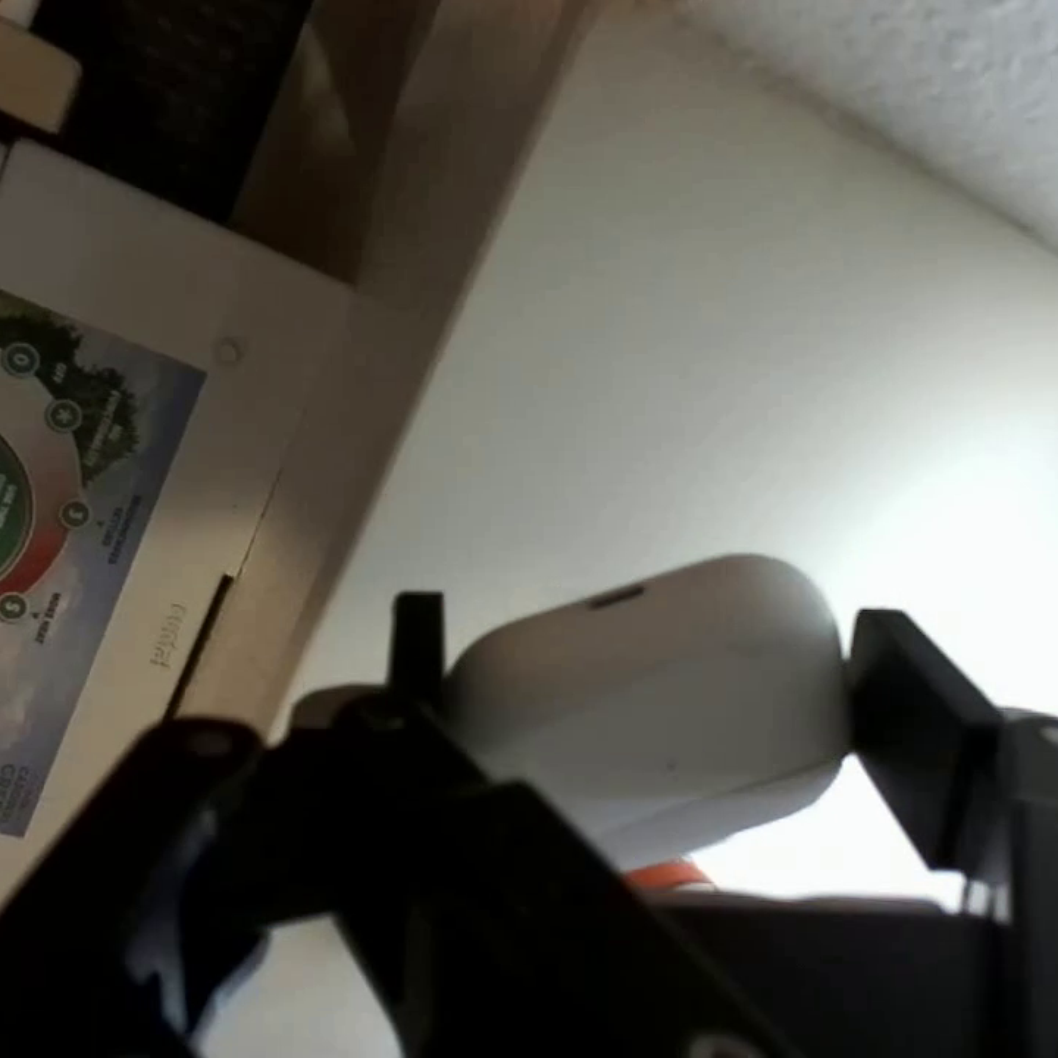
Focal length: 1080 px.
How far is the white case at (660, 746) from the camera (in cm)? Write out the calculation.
Actual span ≈ 4.1 cm
Opposite edges: (611, 590), (694, 850)
Apparent span = √((694 - 611)² + (850 - 590)²) = 273 px
Distance = focal length × actual span / apparent span = 1080 × 4.1 / 273 = 16.2 cm
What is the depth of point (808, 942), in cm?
9.1
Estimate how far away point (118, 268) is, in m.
0.388
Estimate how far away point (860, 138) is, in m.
0.266
